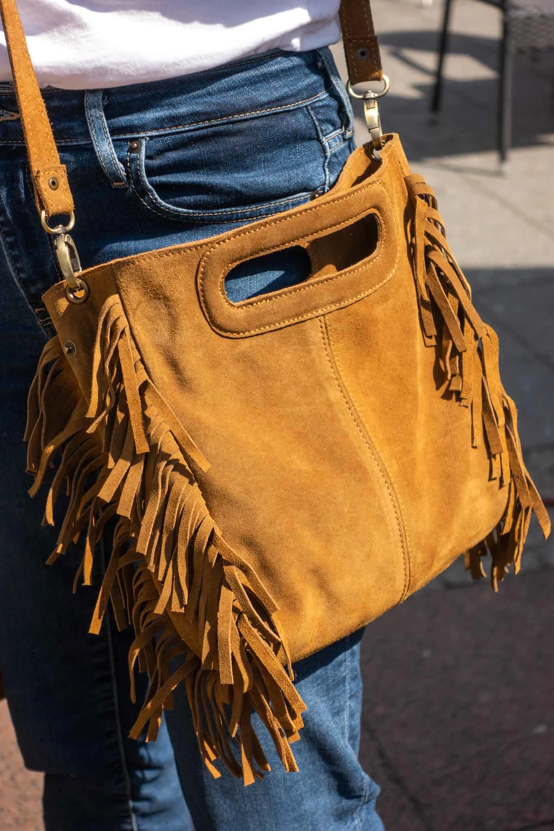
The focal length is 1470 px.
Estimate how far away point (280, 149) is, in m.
0.940
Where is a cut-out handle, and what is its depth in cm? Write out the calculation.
Location: (305, 237)
Opposite edges: (203, 310), (395, 217)
Span in the image = sqrt((395 - 203)**2 + (310 - 217)**2) = 213 px
True span ~ 13.3 cm
Distance = focal length * true span / span in the image = 1470 * 13.3 / 213 = 91.8 cm
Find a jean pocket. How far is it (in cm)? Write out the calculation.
Location: (238, 164)
Opposite edges: (133, 186), (345, 134)
Span in the image = sqrt((345 - 133)**2 + (186 - 134)**2) = 218 px
True span ~ 13.8 cm
Distance = focal length * true span / span in the image = 1470 * 13.8 / 218 = 93.1 cm
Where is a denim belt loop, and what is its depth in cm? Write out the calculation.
Location: (103, 139)
Opposite edges: (88, 90), (118, 187)
Span in the image = sqrt((118 - 88)**2 + (187 - 90)**2) = 102 px
True span ~ 6.3 cm
Distance = focal length * true span / span in the image = 1470 * 6.3 / 102 = 90.8 cm
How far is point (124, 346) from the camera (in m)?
0.895
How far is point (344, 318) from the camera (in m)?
0.947
